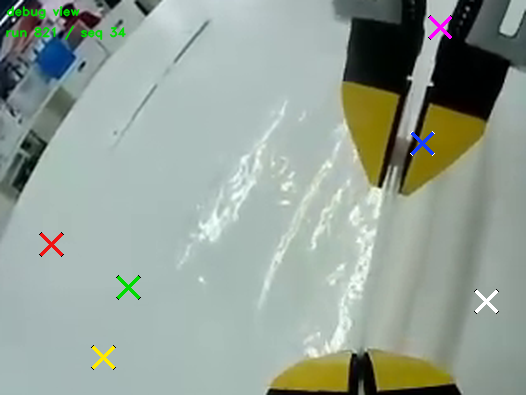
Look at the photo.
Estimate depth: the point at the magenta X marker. 255mm
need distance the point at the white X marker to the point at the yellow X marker 323mm
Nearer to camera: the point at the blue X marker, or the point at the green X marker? the point at the blue X marker
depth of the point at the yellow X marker 291mm
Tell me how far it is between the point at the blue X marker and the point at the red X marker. 576mm
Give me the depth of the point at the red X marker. 506mm
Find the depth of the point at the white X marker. 140mm
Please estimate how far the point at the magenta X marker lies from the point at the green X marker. 373mm
